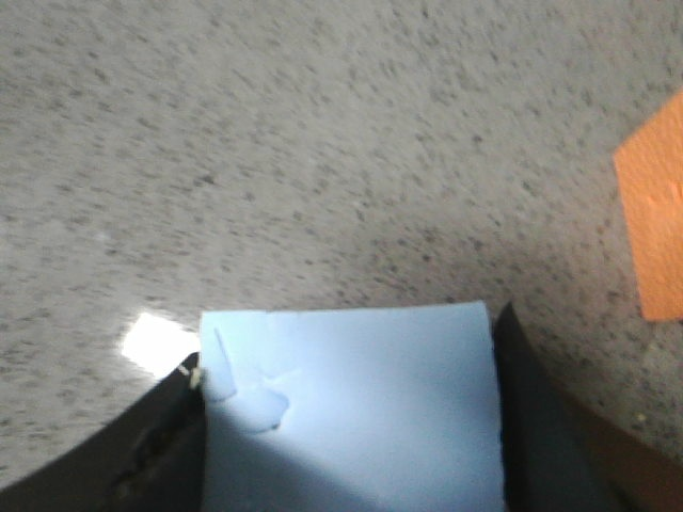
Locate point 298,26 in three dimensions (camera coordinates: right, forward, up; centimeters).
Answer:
(-1.6, 21.3, 8.8)

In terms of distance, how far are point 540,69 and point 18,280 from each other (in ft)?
0.688

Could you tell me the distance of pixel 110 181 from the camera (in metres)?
0.205

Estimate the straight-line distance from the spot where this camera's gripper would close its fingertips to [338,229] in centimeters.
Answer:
8.6

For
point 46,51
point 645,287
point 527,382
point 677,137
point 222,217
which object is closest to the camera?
point 527,382

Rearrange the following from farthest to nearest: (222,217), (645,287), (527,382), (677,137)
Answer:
1. (222,217)
2. (645,287)
3. (677,137)
4. (527,382)

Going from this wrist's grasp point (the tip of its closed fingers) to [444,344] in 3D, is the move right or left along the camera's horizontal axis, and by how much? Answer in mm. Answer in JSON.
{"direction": "right", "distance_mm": 20}

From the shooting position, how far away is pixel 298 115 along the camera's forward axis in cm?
20.5

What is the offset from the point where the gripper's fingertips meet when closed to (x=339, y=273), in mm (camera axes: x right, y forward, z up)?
(-2, 74, 21)

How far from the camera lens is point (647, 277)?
0.567ft

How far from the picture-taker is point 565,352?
0.177 meters

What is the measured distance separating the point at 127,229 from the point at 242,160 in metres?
0.051

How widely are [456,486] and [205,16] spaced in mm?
198

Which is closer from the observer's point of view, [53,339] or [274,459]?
[274,459]

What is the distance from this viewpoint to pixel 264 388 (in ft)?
0.358

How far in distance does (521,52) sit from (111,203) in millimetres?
167

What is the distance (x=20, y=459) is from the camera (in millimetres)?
178

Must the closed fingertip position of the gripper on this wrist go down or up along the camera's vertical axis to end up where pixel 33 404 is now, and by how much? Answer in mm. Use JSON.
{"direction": "down", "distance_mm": 23}

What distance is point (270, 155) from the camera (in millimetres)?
203

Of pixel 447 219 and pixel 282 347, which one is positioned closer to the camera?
pixel 282 347

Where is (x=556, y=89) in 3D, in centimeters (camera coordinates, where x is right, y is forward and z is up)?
(8.1, 19.7, 5.8)

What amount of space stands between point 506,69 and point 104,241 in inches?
6.50

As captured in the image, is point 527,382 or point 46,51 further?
point 46,51

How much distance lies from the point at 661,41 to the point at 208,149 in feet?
0.575

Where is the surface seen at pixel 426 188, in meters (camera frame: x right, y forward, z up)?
(0.032, 0.194, 0.020)

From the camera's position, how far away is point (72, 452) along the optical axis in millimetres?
78

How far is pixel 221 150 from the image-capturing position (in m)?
0.205
